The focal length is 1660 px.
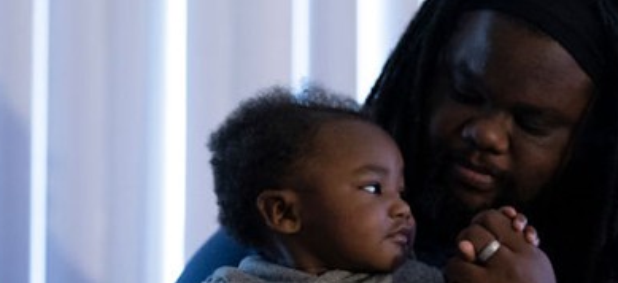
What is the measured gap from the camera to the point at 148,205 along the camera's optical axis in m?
2.93

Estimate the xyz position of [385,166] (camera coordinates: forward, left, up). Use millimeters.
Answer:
(1793, -82, -27)

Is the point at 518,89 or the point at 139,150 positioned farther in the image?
the point at 139,150

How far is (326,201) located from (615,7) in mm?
502

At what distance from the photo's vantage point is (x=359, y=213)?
1.77 meters

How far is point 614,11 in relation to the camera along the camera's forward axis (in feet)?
6.64

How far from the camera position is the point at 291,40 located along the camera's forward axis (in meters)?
2.89

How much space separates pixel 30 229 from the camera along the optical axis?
2.95 meters

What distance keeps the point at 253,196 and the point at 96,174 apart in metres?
1.13

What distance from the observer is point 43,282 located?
2.96 m

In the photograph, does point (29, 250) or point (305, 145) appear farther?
point (29, 250)

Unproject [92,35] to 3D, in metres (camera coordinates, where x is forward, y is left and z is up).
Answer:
(2.92, 0.38, 0.18)

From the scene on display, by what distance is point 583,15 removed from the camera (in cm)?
200

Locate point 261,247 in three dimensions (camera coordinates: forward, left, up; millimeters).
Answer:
(1878, 53, -119)

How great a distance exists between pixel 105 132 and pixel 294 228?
1.18 m

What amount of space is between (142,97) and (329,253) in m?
1.20

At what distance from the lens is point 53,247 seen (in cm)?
293

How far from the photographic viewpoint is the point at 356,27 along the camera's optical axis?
9.51 feet

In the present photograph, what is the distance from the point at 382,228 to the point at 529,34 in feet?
1.10

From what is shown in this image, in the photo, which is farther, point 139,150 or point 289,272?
point 139,150

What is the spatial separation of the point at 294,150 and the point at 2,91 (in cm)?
126
